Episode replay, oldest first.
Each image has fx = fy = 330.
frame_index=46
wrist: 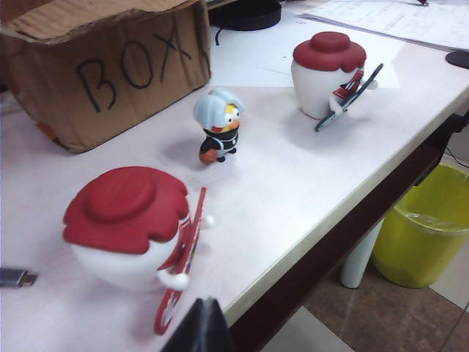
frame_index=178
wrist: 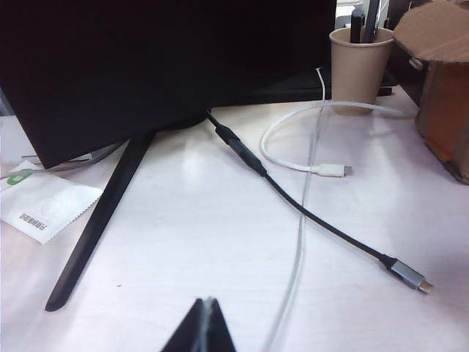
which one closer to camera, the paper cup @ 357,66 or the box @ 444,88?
box
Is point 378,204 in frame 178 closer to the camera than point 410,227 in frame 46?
yes
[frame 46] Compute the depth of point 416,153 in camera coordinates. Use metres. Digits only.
0.344
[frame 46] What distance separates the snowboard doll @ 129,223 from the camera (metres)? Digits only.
0.161
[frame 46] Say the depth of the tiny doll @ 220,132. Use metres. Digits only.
0.263
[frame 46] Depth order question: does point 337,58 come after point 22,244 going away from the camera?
yes
